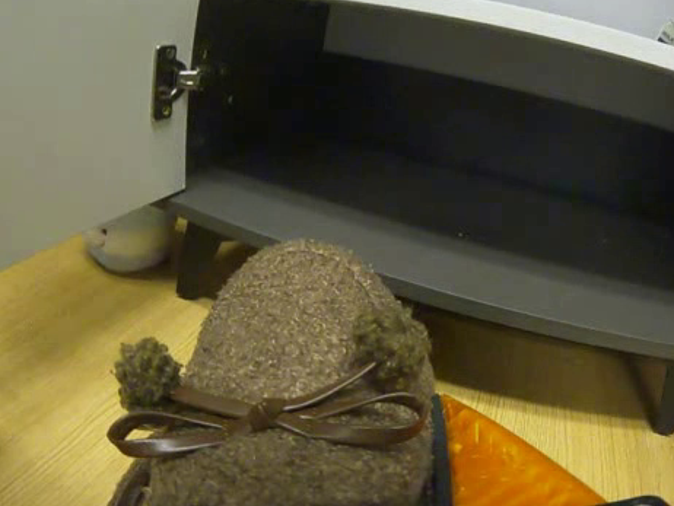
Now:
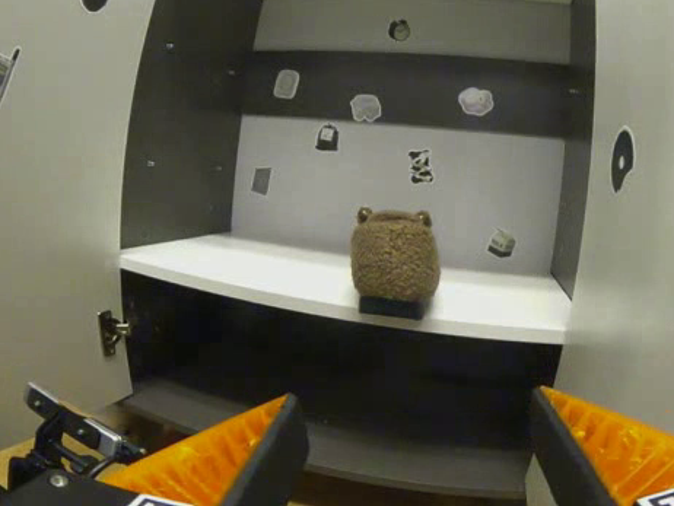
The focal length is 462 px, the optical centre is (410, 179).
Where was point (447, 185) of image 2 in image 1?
out of view
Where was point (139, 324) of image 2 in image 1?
[210, 79]
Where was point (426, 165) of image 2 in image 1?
out of view
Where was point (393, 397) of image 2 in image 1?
[537, 213]
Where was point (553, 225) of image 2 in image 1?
out of view
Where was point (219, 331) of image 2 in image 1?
[305, 126]
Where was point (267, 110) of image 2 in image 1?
out of view
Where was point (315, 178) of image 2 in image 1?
out of view
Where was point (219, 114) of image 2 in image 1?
out of view
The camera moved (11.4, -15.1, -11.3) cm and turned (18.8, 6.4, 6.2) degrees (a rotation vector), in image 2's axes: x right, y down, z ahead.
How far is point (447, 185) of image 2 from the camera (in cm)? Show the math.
In image 1: out of view, so can't triangulate
Depth by eye ≈ 68.0 cm
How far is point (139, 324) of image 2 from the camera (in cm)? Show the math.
In image 1: (210, 79)
Lens distortion: too large to triangulate
Depth by eye ≈ 47.0 cm
